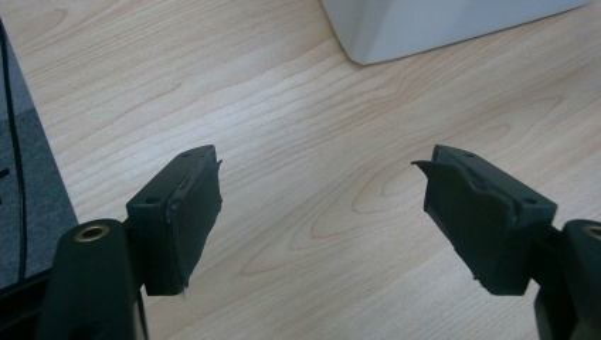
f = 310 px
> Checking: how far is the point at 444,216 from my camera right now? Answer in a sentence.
The distance from the camera to the point at 444,216 comes out to 9.7 cm.
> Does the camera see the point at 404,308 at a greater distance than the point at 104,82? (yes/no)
no
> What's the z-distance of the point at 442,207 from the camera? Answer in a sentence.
The point at 442,207 has a depth from the camera of 9.7 cm.
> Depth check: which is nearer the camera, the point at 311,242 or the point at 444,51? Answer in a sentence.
Out of the point at 311,242 and the point at 444,51, closest to the camera is the point at 311,242.
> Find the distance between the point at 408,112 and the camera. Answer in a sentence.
The distance between the lens and the point at 408,112 is 21.4 cm.
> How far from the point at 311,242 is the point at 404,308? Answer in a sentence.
In the real scene, the point at 404,308 and the point at 311,242 are separated by 6.6 cm, point to point.
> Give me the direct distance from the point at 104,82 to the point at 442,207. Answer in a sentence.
In the real scene, the point at 104,82 and the point at 442,207 are separated by 22.2 cm, point to point.
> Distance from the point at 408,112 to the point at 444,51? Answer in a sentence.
As the crow flies, the point at 444,51 to the point at 408,112 is 6.0 cm.
